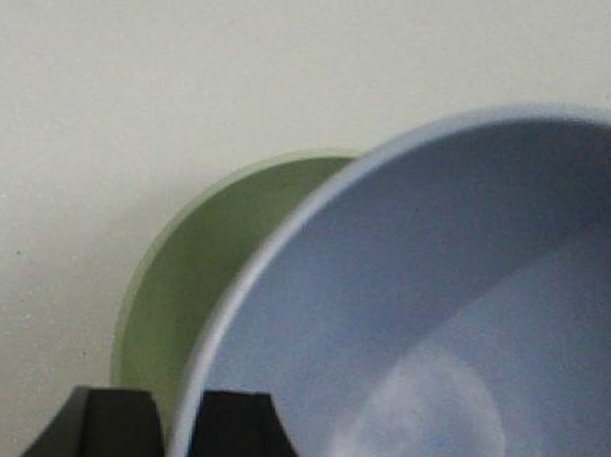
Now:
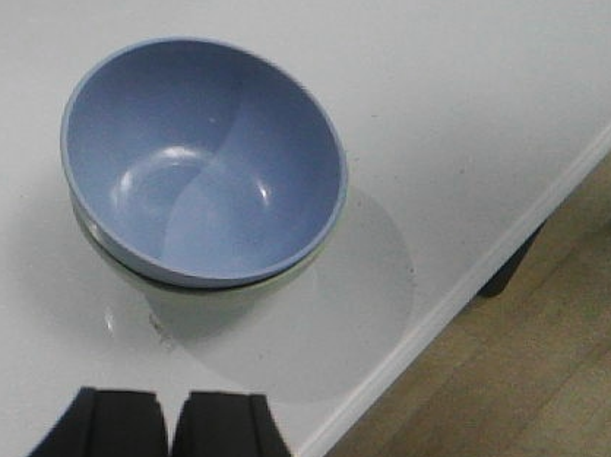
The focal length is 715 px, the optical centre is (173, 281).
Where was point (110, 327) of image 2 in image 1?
out of view
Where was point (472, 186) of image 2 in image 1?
out of view
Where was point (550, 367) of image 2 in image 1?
hidden
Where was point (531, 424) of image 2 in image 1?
hidden
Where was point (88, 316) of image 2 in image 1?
out of view
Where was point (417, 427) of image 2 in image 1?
hidden
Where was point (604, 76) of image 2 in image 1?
out of view
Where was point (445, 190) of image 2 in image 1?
out of view
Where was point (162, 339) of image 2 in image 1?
out of view
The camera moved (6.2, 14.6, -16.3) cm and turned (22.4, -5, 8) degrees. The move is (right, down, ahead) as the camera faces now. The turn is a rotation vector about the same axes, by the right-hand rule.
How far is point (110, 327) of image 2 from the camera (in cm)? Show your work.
Same point in image 1: out of view, so can't triangulate
Depth by eye ≈ 36.8 cm
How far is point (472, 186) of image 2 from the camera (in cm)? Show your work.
Same point in image 1: out of view, so can't triangulate
Depth by eye ≈ 40.1 cm
